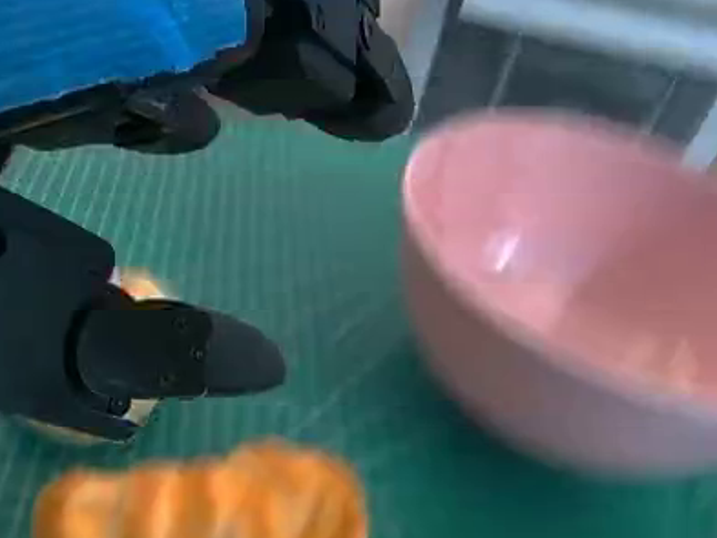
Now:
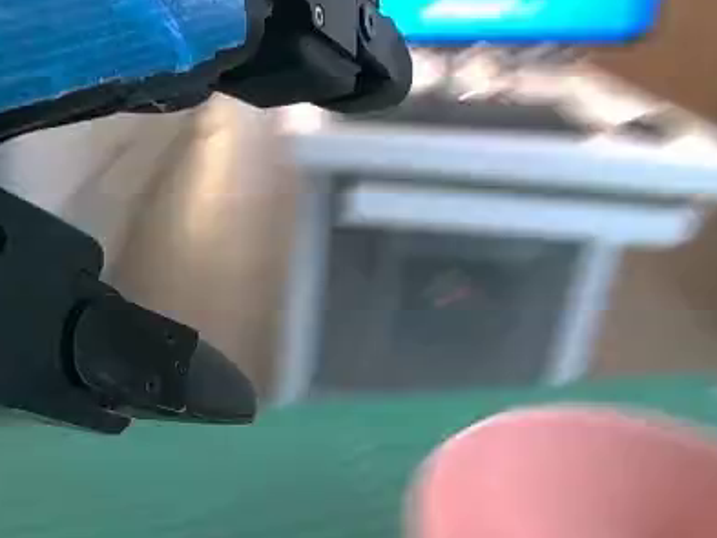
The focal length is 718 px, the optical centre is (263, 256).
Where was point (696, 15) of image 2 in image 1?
out of view
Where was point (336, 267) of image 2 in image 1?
[447, 66]
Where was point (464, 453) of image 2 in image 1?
[484, 145]
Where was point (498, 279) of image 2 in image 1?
[615, 106]
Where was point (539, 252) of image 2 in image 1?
[666, 82]
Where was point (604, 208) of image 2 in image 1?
out of view
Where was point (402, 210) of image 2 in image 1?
[525, 10]
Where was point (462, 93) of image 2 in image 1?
out of view
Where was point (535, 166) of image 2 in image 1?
out of view
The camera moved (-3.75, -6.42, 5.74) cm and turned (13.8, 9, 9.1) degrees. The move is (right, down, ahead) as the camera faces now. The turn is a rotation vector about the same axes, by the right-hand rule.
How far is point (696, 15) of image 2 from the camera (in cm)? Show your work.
Match in image 1: out of view, so can't triangulate
Estimated depth ≈ 276.7 cm
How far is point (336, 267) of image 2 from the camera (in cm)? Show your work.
Match in image 1: (447, 66)
Lens distortion: small
With the camera's turn undone = (447, 66) rotated by (-13.8, -9, -9.1) degrees = (309, 229)
Disparity in y = 229 - 267 = -38 px
Pixels from centre = 229 - 256 = -27 px
Depth = (focal length · move down - pixels from centre · move ahead) / disparity = (718 · (-6.42) - (-27) · 5.74) / (-38) = (-4609.56 - (-154.98)) / (-38) = -4454.58 / (-38) = 117.2 cm
